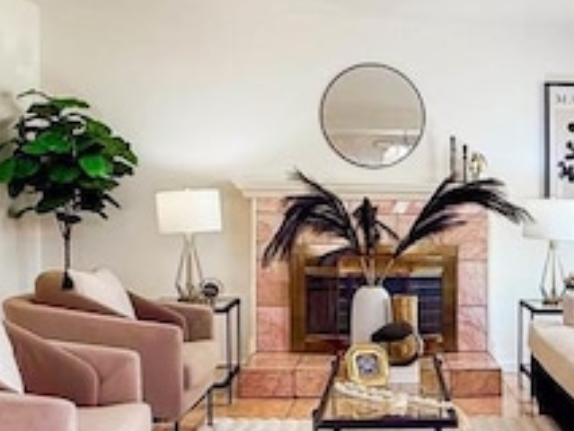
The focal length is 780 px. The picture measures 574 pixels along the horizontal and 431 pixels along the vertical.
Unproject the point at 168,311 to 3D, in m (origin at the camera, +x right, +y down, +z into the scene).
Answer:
(-0.56, 0.48, 4.10)

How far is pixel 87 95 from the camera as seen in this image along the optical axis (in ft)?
18.7

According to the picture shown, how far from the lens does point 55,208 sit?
199 inches

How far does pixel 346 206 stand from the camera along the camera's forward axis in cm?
525

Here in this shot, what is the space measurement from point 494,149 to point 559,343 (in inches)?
80.3

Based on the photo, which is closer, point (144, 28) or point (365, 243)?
point (365, 243)

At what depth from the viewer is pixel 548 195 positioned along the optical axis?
537cm

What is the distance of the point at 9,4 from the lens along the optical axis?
5303 mm

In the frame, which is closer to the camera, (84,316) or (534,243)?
(84,316)

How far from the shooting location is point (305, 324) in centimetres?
536

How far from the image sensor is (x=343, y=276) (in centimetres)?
530

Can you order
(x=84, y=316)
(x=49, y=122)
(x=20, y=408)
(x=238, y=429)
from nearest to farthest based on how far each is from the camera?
(x=20, y=408)
(x=84, y=316)
(x=238, y=429)
(x=49, y=122)

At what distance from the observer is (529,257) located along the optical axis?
5.40 meters

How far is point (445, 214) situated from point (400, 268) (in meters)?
1.08

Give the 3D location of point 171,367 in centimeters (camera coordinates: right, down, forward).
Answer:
(-46, 65, 343)

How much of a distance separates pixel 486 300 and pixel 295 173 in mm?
1546

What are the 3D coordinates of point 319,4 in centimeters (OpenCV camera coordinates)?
(24, -136, 516)

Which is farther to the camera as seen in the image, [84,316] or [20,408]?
[84,316]

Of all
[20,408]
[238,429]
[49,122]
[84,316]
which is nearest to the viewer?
[20,408]

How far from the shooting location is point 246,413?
4.53 m

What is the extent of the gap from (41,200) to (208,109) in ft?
4.03

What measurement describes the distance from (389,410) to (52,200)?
2.91 metres

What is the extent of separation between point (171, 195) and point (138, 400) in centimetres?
211
